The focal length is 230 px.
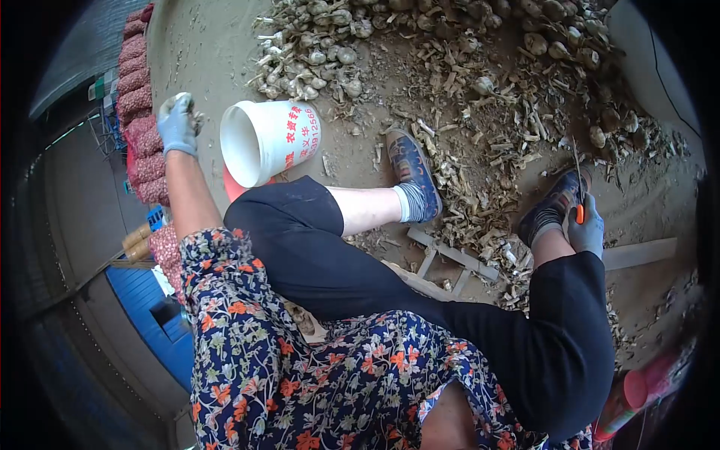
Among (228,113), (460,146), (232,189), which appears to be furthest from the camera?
(232,189)

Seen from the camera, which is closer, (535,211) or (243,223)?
(243,223)

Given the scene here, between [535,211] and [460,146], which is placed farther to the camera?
[460,146]

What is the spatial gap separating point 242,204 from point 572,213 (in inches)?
22.88

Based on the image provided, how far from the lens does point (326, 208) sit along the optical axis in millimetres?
395

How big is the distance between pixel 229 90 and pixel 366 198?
95.6cm

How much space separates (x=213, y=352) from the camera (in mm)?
157

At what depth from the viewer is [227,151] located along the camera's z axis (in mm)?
618

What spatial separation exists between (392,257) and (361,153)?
33.6cm

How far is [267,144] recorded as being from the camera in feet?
1.668

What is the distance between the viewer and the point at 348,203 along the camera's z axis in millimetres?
422

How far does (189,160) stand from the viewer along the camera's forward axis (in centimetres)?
26.2

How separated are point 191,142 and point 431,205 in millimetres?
505

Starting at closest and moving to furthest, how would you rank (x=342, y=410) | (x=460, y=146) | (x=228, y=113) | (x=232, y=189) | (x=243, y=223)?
(x=342, y=410) → (x=243, y=223) → (x=460, y=146) → (x=228, y=113) → (x=232, y=189)

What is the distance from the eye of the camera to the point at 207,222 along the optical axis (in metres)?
0.272

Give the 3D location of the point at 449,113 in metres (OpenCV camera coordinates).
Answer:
(0.198, -0.267, 0.438)

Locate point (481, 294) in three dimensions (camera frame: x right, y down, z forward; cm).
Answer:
(36.5, 18.5, 61.3)

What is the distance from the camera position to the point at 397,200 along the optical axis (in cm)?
48.0

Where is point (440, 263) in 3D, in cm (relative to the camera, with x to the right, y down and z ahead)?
(23.1, 8.8, 64.0)

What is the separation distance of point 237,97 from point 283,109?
0.504 meters

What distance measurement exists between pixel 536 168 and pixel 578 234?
198 mm

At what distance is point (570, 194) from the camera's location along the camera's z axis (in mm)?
319
